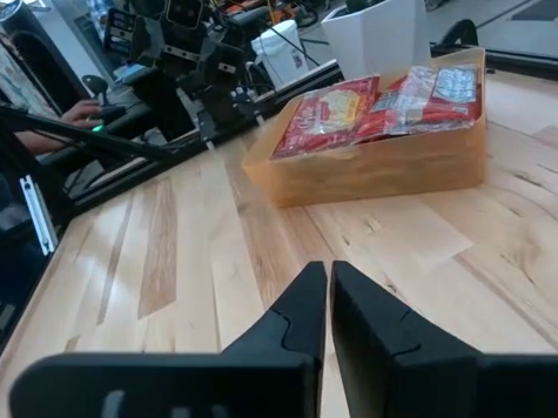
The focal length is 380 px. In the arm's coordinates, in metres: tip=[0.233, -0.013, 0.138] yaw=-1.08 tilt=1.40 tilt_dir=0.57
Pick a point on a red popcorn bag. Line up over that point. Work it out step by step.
Red popcorn bag: at (333, 107)
Spot straight below the gripper: below the image
Gap right in the image ≈ 0.014 m
Gap up in the image ≈ 0.357 m
Image right, in the arm's axes = (cos(yaw), sin(yaw)) = (cos(-1.08), sin(-1.08)) = (0.471, -0.882)
Image up, in the arm's axes = (-sin(yaw), cos(yaw)) = (0.882, 0.471)
Move = gap right × image right + gap up × image up = 0.014 × (0.471, -0.882) + 0.357 × (0.882, 0.471) = (0.321, 0.156) m
New position = tip + move = (0.233, -0.013) + (0.321, 0.156) = (0.554, 0.143) m
Length of the move = √(0.321² + 0.156²) = 0.357 m
Lined up to begin with (within 0.02 m)? 0.357 ≥ 0.02, so no
